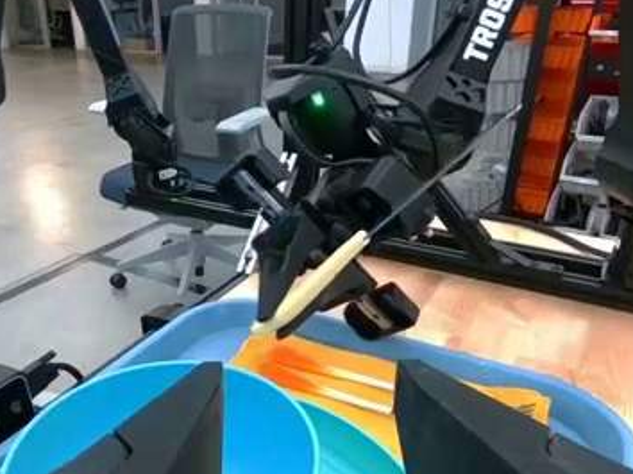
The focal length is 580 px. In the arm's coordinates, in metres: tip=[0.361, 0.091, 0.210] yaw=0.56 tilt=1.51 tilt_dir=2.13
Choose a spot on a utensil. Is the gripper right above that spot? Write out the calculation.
Utensil: at (312, 285)
Going straight down, the gripper lands: below the image
Error right in the image ≈ 0.033 m
Error up in the image ≈ 0.288 m
Image right, in the arm's axes = (cos(yaw), sin(yaw)) = (cos(0.56), sin(0.56)) = (0.847, 0.531)
Image up, in the arm's axes = (-sin(yaw), cos(yaw)) = (-0.531, 0.847)
Move = error right * image right + error up * image up = 0.033 * (0.847, 0.531) + 0.288 * (-0.531, 0.847) = (-0.125, 0.261) m
New position = tip + move = (0.361, 0.091) + (-0.125, 0.261) = (0.236, 0.352) m
Distance to move = sqrt((-0.125)^2 + 0.261^2) = 0.289 m
Lined up (within 0.02 m)? 0.289 >= 0.02, so no
